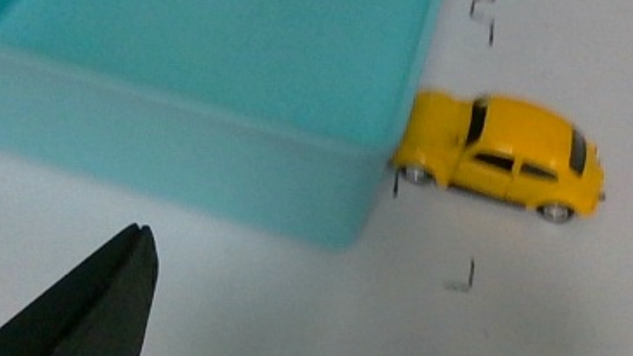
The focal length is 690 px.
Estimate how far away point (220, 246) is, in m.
0.32
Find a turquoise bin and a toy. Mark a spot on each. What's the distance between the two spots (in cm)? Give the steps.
Turquoise bin: at (244, 35), depth ≈ 41.7 cm
Toy: at (509, 151), depth ≈ 31.0 cm
Offset in the image plane ≈ 14.9 cm
Depth offset = 41.7 − 31.0 = 10.7 cm
Total distance = √(offset in the image plane² + depth offset²) = √(14.9² + 10.7²) = 18.3 cm
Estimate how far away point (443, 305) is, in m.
0.32
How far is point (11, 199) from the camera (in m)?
0.32
